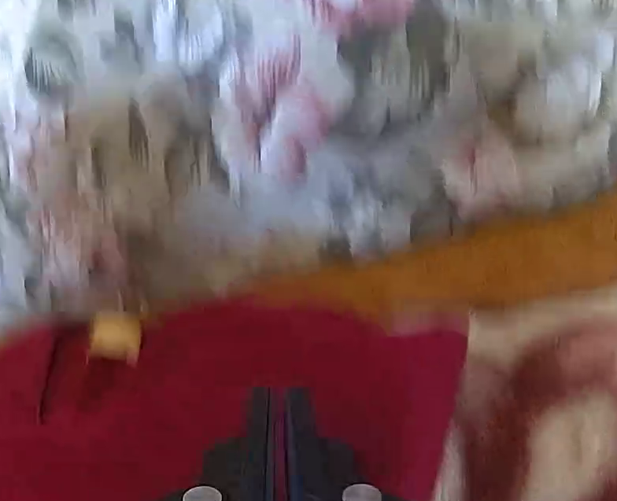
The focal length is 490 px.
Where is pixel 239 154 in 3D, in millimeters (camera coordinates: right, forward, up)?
(-33, 231, 46)

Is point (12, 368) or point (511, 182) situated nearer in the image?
point (511, 182)

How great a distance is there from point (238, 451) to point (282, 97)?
0.546ft

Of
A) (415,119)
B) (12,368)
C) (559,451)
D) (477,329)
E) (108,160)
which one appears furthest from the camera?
(12,368)

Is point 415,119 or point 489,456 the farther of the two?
point 415,119

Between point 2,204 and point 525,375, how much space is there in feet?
1.044

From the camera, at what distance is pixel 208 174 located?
0.239 m

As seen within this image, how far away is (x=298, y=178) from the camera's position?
0.231 meters

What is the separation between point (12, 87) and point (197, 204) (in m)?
0.149

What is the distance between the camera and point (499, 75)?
18.6 cm

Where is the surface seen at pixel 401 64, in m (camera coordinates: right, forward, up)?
(0.041, 0.195, 0.079)

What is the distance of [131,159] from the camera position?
246 millimetres

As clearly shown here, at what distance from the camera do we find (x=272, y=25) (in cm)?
20.5

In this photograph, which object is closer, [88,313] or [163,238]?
[163,238]

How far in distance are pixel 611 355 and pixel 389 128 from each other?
13.1 cm

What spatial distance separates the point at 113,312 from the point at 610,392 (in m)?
0.285

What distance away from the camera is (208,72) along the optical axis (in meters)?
0.220

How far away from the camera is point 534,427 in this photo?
139 mm

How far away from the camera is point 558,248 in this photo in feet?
0.631

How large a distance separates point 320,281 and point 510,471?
5.54 inches

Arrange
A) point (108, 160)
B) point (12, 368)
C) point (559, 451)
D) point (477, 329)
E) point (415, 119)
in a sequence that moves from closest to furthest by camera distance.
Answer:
point (559, 451) < point (477, 329) < point (415, 119) < point (108, 160) < point (12, 368)

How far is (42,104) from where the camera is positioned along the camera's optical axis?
25.0cm

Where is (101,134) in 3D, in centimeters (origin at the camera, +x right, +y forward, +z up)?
(-11.2, 24.6, 6.5)
